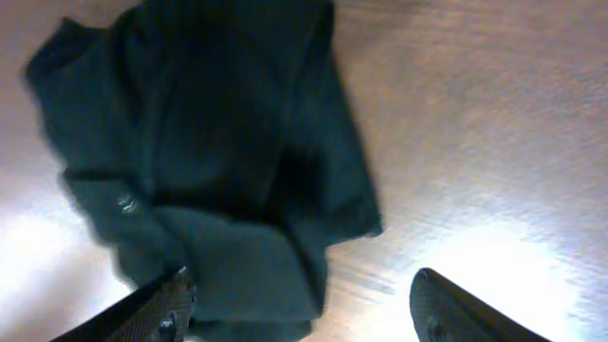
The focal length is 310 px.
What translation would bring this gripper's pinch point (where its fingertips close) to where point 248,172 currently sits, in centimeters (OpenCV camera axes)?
(-3.2, -3.3, 9.6)

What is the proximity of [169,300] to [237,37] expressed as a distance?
0.511ft

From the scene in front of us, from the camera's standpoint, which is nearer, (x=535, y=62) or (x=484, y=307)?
(x=484, y=307)

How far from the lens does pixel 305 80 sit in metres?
0.183

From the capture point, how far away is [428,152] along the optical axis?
179mm

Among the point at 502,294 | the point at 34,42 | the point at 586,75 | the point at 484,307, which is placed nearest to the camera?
the point at 484,307

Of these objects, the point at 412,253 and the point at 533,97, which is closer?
the point at 533,97

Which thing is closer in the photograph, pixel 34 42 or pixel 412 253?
pixel 412 253

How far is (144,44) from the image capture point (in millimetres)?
190

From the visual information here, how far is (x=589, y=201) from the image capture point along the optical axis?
16.0 cm

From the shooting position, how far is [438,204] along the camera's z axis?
185mm

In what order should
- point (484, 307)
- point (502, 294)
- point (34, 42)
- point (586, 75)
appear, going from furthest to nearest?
point (34, 42) → point (502, 294) → point (586, 75) → point (484, 307)

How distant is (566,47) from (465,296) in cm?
14.7

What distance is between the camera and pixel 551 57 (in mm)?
150

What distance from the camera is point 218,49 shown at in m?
0.187

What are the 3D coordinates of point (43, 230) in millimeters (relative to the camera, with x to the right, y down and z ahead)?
(-270, 63, 319)

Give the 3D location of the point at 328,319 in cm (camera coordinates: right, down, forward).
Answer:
(2.0, 11.2, 23.0)

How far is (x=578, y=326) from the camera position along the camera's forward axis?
176mm

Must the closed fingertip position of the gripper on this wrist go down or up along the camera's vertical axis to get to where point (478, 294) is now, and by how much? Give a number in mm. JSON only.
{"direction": "down", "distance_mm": 42}

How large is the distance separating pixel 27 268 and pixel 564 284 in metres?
0.494

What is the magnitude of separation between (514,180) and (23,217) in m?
0.444

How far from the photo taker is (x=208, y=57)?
18.7 cm

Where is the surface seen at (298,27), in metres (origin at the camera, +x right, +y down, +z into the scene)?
(-0.001, -0.082, 0.176)

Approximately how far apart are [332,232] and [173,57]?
150 millimetres

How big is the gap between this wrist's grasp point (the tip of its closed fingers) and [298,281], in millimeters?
121

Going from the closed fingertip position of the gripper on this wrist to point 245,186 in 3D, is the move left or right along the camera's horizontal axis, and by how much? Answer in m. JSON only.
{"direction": "left", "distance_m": 0.034}

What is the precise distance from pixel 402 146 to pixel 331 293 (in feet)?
0.385
